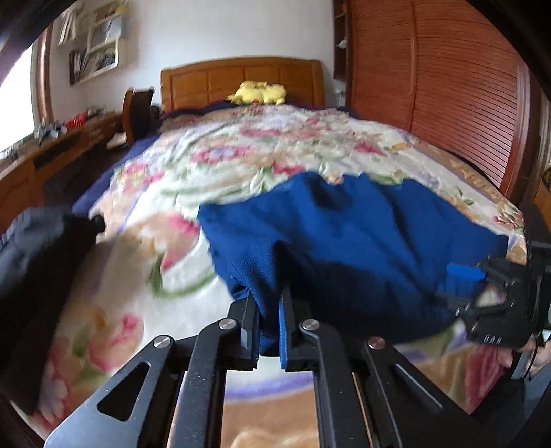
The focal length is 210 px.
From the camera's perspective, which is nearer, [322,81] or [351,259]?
[351,259]

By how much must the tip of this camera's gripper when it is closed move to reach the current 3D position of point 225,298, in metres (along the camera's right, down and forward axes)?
(-0.051, 0.043, 0.103)

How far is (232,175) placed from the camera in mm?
503

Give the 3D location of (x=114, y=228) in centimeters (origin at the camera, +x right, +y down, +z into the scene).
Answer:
(-31.0, -0.4, 34.3)

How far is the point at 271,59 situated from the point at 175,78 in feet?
2.759

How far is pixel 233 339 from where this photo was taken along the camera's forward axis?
7.5 centimetres

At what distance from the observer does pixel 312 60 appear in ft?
4.777

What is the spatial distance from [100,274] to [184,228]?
0.167m

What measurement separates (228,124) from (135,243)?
1005 mm

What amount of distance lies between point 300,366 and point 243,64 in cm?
197.9

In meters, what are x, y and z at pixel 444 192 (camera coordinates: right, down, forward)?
(0.491, -0.109, 0.440)

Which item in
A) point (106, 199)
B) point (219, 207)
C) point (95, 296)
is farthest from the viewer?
point (106, 199)

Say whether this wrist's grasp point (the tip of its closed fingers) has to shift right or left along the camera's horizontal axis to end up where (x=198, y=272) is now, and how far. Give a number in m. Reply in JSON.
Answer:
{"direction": "left", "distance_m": 0.094}

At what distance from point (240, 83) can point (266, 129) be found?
3.004 feet

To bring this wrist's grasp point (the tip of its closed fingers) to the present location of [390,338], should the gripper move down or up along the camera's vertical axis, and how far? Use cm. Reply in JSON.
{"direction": "down", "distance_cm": 7.4}

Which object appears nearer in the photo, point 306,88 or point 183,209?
point 183,209

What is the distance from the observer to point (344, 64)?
4.645 feet

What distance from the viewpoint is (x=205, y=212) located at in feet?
1.105

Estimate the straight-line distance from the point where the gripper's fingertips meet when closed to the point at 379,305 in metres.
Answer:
0.118

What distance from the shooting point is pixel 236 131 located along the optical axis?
94.2 cm

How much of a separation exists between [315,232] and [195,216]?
21.2 centimetres

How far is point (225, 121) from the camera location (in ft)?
3.769

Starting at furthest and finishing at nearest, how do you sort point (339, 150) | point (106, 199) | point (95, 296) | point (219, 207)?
point (339, 150) → point (106, 199) → point (219, 207) → point (95, 296)

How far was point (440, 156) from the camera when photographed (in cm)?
58.8

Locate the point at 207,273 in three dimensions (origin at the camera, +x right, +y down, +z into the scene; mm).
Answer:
(-81, 55, 264)

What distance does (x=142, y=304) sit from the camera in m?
0.216
